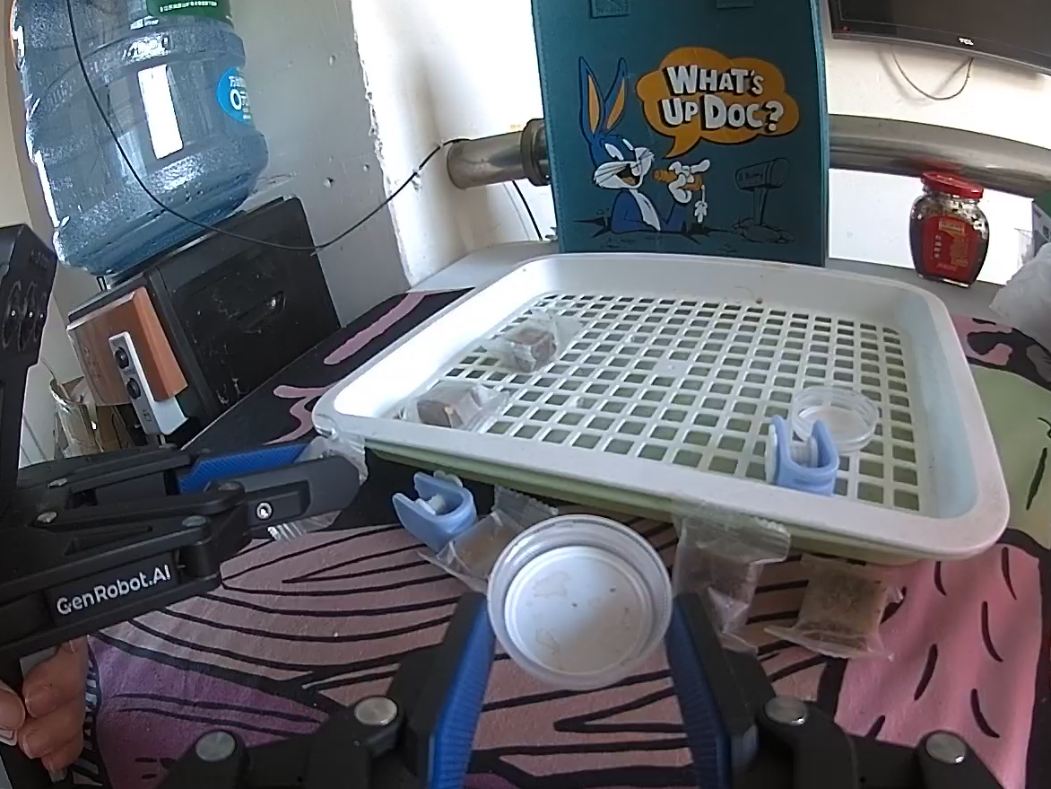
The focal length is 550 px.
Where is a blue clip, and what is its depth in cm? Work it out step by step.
Pixel: (445, 511)
Edge pixels: (409, 533), (459, 484)
Size in pixels = √((459 − 409)² + (533 − 484)²) = 70 px
Physical size ≈ 2.9 cm
Depth = focal length × physical size / size in pixels = 550 × 2.9 / 70 = 22.8 cm
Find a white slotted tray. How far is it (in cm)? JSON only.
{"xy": [649, 418], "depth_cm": 25.8}
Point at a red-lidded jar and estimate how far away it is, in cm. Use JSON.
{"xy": [948, 223], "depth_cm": 37.9}
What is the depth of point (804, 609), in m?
0.156
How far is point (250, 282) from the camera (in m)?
0.446
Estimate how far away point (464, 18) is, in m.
0.526
